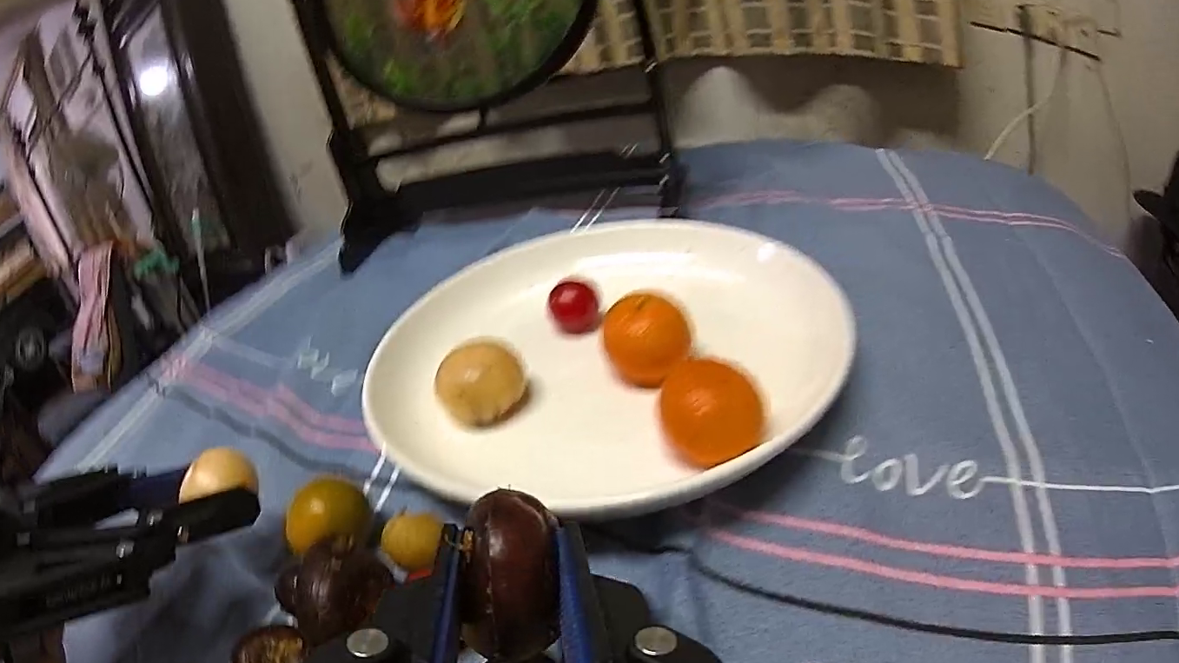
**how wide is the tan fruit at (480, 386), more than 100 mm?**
No.

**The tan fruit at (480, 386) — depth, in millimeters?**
About 255 mm.

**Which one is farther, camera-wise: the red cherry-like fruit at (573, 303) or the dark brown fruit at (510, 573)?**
The red cherry-like fruit.

